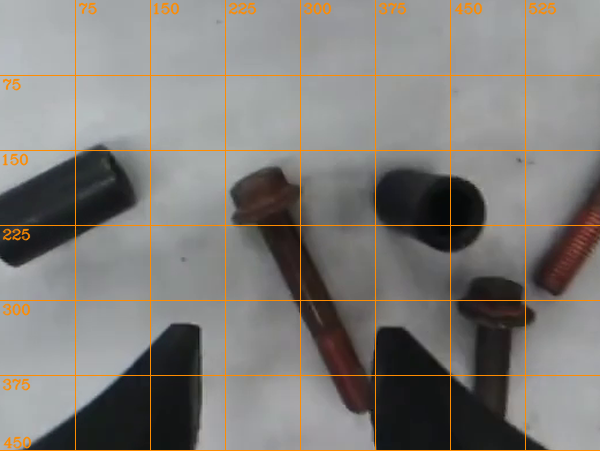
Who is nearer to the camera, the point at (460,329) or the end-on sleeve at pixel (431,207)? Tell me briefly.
Pretty sure it's the end-on sleeve at pixel (431,207).
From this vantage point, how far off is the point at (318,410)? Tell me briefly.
It's 17.5 cm away.
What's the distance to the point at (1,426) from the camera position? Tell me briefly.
The camera is 15.9 cm from the point at (1,426).
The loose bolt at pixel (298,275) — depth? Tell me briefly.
The depth is 16.0 cm.
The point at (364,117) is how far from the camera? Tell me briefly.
The camera is 16.6 cm from the point at (364,117).
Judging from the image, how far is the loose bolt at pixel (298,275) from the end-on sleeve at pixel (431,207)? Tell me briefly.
roughly 4.1 cm
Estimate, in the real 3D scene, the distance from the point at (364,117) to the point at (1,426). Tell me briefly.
Close to 13.5 cm.
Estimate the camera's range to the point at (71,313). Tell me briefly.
The depth is 15.8 cm.
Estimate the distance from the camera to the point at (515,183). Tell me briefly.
About 17.7 cm.
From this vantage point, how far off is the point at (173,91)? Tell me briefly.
Roughly 15.6 cm from the viewpoint.
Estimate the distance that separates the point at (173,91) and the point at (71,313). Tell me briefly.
approx 6.8 cm
